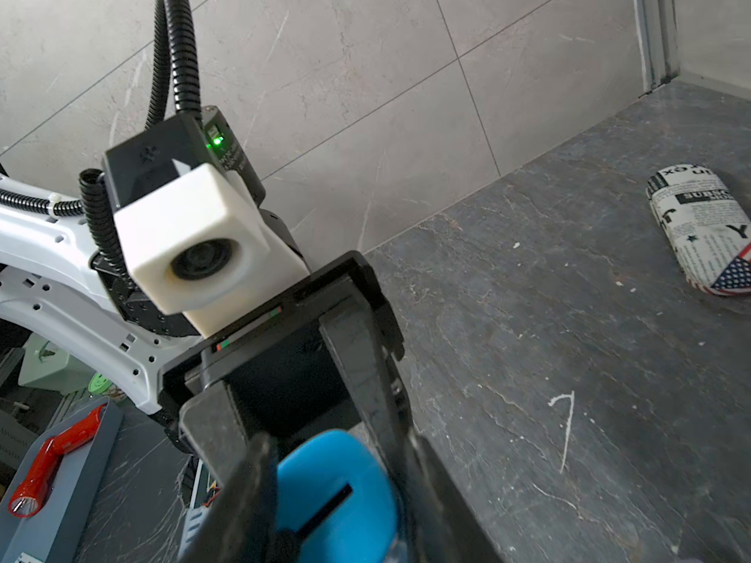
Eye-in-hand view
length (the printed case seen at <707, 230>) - 14.9 centimeters
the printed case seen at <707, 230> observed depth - 37.0 centimeters
